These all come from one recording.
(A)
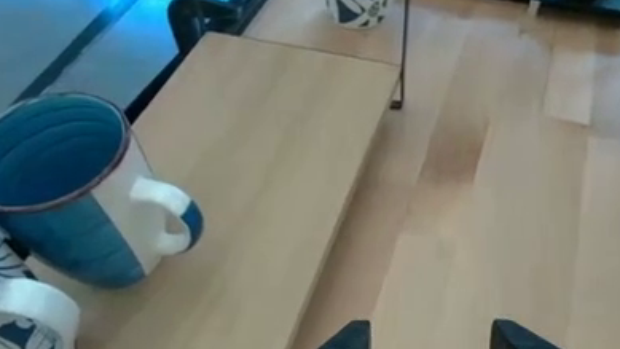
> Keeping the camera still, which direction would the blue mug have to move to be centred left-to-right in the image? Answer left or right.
Right
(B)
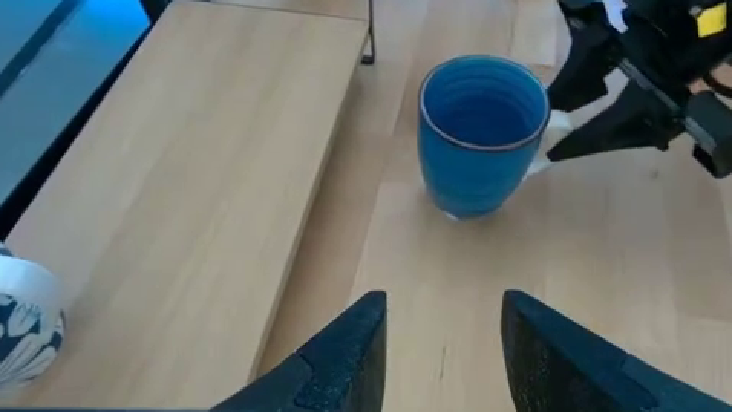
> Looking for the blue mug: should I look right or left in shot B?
Right
